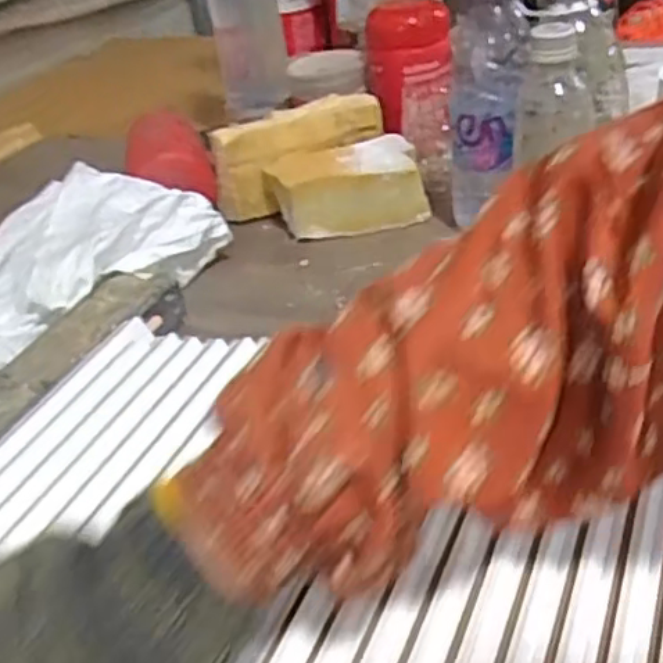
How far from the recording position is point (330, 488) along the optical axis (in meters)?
0.263

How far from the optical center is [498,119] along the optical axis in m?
0.612

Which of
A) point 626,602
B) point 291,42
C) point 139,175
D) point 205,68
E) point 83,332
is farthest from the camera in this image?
point 205,68

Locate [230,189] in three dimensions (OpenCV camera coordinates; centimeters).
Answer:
(-8.7, -12.3, 73.0)

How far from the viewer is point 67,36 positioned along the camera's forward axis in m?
1.231

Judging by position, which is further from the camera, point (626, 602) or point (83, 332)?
point (83, 332)

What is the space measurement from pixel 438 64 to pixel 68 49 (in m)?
0.675

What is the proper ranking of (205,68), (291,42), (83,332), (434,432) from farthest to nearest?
(205,68)
(291,42)
(83,332)
(434,432)

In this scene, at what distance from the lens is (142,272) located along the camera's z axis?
0.625m

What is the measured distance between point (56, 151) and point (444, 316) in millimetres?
725

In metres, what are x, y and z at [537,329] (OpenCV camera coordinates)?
(0.068, -0.001, 0.272)

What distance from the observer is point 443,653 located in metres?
0.324

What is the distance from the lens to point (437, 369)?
268mm

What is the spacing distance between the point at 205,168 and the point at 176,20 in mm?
865

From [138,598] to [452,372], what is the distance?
0.413ft

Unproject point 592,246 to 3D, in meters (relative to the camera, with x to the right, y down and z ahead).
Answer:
(0.083, -0.027, 0.262)

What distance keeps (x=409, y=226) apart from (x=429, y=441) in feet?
1.503

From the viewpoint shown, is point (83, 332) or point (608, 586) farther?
point (83, 332)

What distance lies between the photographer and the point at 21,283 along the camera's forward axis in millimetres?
628

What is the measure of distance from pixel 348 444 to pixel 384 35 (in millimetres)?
619

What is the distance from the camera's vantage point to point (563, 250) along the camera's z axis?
0.269 metres

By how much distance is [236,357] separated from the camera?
51.1 centimetres

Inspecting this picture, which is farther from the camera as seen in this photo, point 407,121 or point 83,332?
point 407,121
